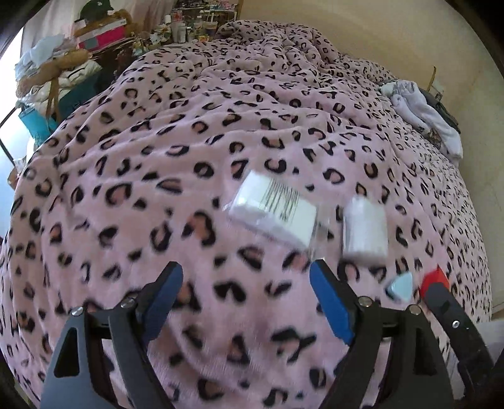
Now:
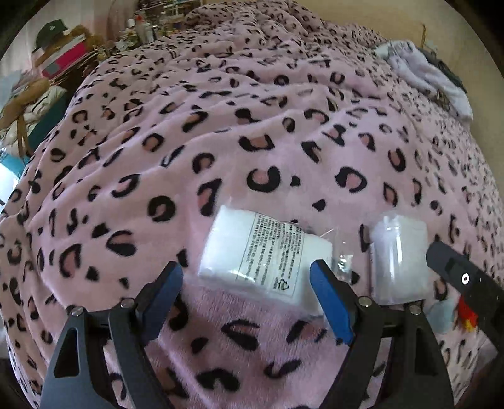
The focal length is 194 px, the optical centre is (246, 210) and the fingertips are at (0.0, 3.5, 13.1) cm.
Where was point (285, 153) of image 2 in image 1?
[291, 153]
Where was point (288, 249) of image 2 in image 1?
[289, 200]
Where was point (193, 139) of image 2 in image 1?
[230, 132]
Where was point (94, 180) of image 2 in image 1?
[148, 142]
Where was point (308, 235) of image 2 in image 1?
[301, 198]
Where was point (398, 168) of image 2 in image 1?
[371, 175]
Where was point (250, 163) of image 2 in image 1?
[268, 155]
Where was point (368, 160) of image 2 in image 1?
[348, 167]
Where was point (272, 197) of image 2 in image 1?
[279, 176]
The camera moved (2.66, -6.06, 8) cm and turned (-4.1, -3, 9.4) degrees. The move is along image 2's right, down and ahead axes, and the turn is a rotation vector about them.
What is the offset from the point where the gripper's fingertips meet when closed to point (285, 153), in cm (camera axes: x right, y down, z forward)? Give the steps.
Same point in image 1: (291, 153)
Lens distortion: too large to triangulate
Depth by eye ≈ 19.5 cm
Right of the camera ≈ 4.1 cm
Down from the camera ≈ -5.9 cm
From the fingertips = (right, down, depth) - fingertips = (4.1, -5.9, 19.5) - (0.0, 3.5, 13.1) = (4.1, -9.4, 6.4) cm
Between the fingers? no
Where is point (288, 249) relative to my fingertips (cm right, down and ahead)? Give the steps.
Same point in image 1: (289, 200)
Lens distortion: small
With the camera's turn undone = (289, 200) rotated by (4.1, 3, -9.4) degrees = (297, 178)
Disparity in y = 178 - 249 = -71 px
Pixels from centre = 178 - 210 = -32 px
Depth = (focal length × move down - pixels from centre × move ahead) / disparity = (194 × (-6.06) - (-32) × 8) / (-71) = (-1175.64 - (-256)) / (-71) = -919.64 / (-71) = 13.0 cm
Right of the camera ≈ 2.9 cm
Down from the camera ≈ 2.8 cm
From the fingertips = (right, down, depth) - fingertips = (2.9, 2.8, 13.0) - (0.0, 3.5, 13.1) = (2.9, -0.7, -0.1) cm
Between the fingers? maybe
